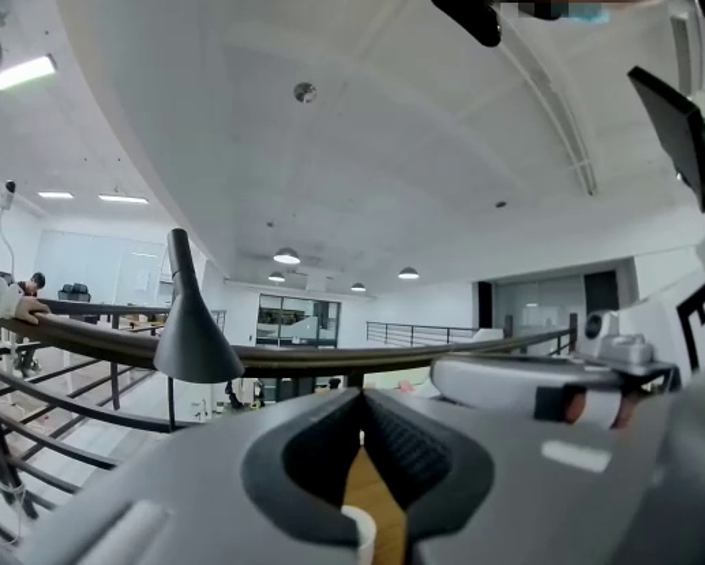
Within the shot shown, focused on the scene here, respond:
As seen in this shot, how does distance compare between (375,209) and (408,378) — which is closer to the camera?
(375,209)

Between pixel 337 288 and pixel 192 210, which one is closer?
pixel 192 210

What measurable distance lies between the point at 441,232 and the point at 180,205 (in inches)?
207.57

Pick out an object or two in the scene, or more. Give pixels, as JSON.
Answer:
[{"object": "white cup", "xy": [366, 530]}]

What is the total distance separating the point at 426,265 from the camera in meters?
5.738

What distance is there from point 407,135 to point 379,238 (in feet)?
10.517

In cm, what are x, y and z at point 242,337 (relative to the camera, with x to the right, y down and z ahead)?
(-364.8, 181.7, 619.3)

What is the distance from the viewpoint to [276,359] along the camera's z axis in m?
0.493

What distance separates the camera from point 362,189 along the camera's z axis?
142.43 inches

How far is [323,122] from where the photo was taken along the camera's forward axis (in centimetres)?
224.4

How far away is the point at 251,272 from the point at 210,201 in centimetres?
379.0

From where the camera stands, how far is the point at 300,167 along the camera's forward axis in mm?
3062

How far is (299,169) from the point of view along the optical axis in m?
3.108

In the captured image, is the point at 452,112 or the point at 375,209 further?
the point at 375,209

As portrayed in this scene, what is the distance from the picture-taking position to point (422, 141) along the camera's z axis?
8.069 feet

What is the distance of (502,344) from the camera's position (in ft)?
3.354

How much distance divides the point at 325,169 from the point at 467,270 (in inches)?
157.85

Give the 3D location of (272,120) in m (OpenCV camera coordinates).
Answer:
(-1.034, -2.088, 2.164)
